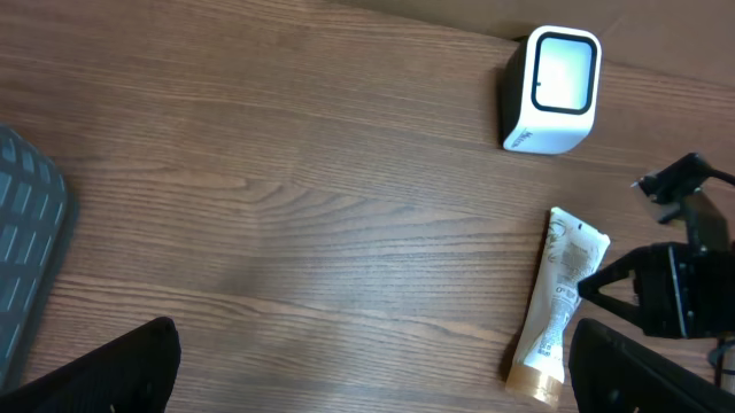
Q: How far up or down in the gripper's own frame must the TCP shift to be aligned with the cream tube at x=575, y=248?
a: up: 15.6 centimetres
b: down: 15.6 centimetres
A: b
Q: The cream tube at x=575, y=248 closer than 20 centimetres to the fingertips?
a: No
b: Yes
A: a
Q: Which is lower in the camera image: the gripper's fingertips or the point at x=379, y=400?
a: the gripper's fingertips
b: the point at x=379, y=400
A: b
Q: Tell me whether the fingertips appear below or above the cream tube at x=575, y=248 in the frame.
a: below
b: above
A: a
